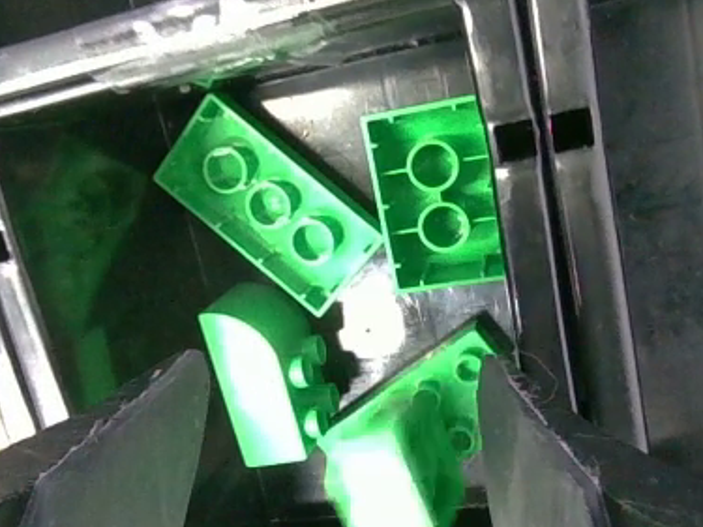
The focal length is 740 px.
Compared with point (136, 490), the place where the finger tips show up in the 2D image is higher.
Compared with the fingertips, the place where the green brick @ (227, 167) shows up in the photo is higher.
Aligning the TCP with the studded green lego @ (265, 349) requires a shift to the left.
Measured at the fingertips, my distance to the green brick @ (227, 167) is 9 centimetres.
